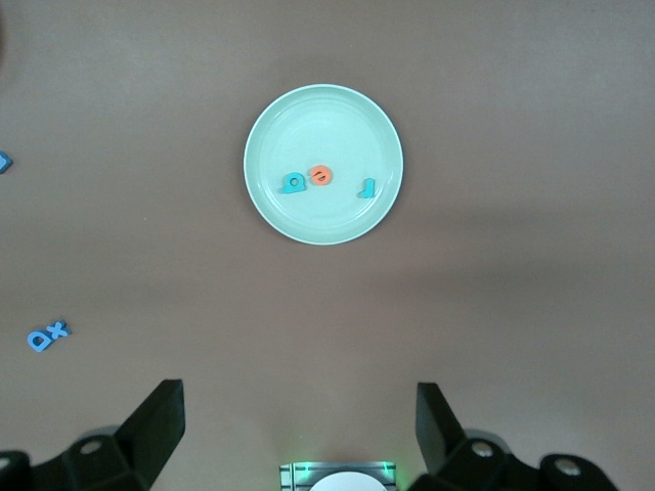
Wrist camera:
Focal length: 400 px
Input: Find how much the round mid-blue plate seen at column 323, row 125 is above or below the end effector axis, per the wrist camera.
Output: 0.172 m up
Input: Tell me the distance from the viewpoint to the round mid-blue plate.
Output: Approximately 0.494 m
